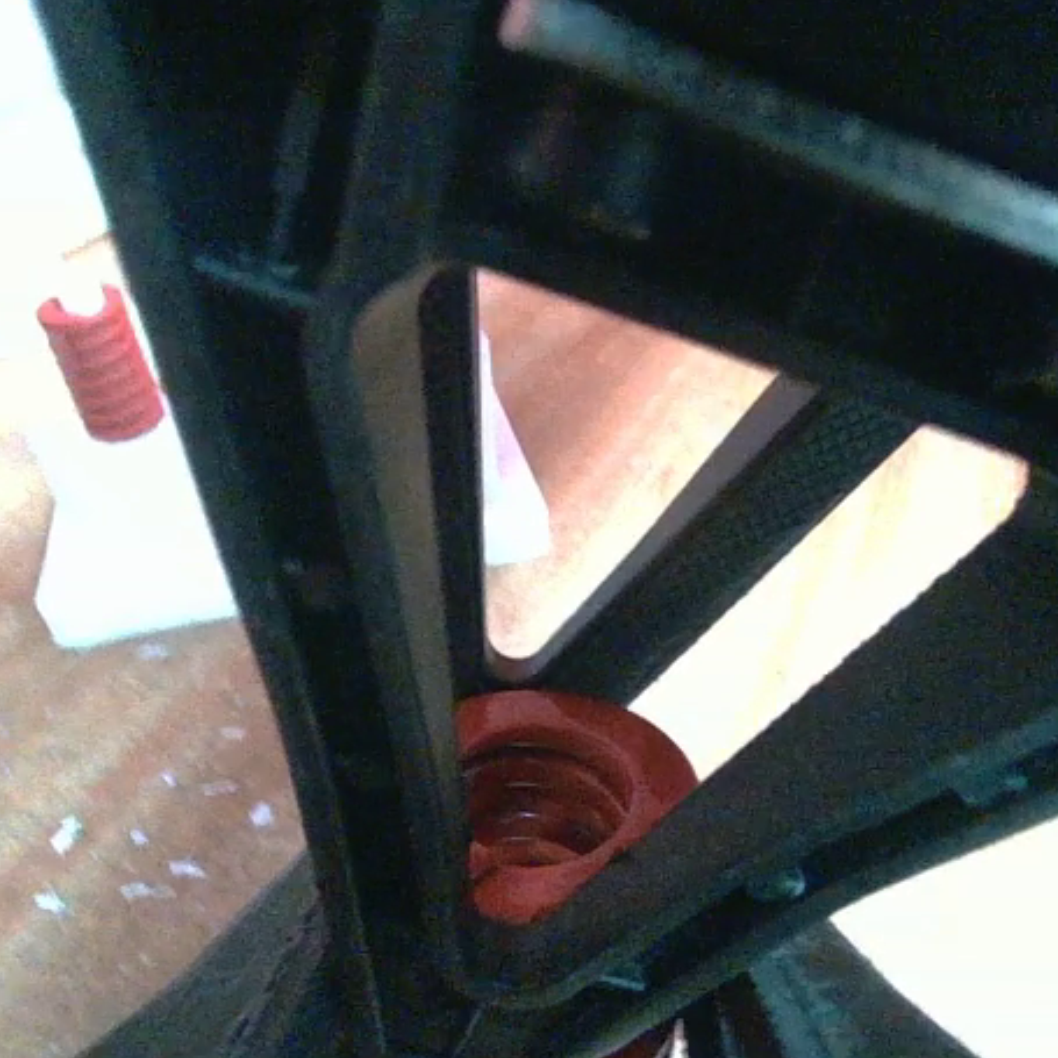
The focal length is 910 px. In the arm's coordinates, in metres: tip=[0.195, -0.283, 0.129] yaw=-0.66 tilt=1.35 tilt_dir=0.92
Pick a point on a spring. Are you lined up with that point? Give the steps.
Spring: at (556, 826)
Spot straight below the gripper: (534, 855)
Offset right in the picture ≈ 0.002 m
Offset up in the picture ≈ -0.003 m
Picture right, in the arm's axes = (cos(yaw), sin(yaw)) = (cos(-0.66), sin(-0.66)) = (0.790, -0.613)
Picture up, in the arm's axes = (-sin(yaw), cos(yaw)) = (0.613, 0.790)
Move = offset right * picture right + offset up * picture up = 0.002 * (0.790, -0.613) + (-0.003) * (0.613, 0.790) = (0.000, -0.004) m
Goal = tip + move = (0.195, -0.283) + (0.000, -0.004) = (0.195, -0.287) m
Distance to move = sqrt(0.000^2 + (-0.004)^2) = 0.004 m
Lined up (within 0.02 m)? 0.004 < 0.02, so yes
